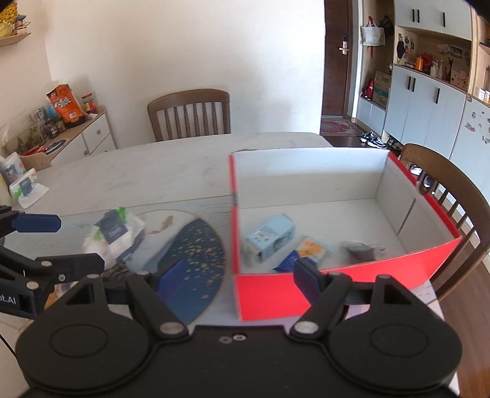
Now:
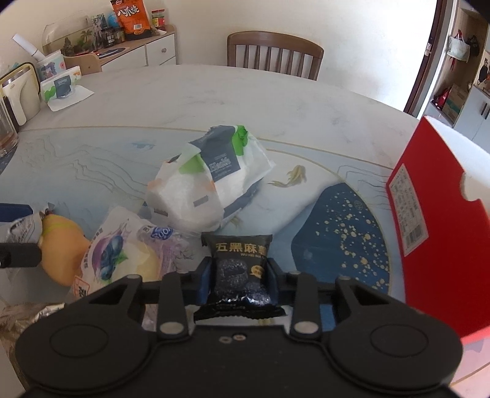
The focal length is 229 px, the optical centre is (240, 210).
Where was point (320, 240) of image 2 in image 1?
[174, 259]
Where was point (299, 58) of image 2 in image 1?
[211, 106]
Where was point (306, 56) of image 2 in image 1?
[216, 103]
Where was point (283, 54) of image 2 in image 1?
[197, 107]
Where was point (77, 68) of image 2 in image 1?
[33, 170]
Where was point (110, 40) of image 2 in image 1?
[54, 132]
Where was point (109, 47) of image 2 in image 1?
[54, 138]
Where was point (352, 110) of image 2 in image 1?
[227, 154]
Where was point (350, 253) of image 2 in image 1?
[194, 263]
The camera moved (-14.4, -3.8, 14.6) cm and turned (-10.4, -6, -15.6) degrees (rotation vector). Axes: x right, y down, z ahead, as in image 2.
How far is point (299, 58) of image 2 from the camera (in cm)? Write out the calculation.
Same point in image 1: (211, 106)
Lens distortion: too large to triangulate
Depth ~ 89.1 cm
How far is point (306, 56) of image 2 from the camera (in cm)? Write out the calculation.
Same point in image 1: (216, 103)
Lens distortion: too large to triangulate
Depth ~ 86.6 cm
